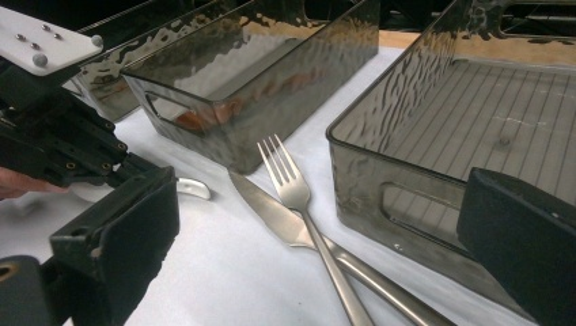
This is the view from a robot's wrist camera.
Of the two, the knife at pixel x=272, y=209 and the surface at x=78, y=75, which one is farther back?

surface at x=78, y=75

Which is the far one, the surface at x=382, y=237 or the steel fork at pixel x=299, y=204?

steel fork at pixel x=299, y=204

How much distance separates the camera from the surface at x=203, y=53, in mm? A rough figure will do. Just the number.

350

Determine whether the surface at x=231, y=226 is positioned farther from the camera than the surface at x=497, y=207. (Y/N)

Y

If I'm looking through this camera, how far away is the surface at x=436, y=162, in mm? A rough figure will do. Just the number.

228

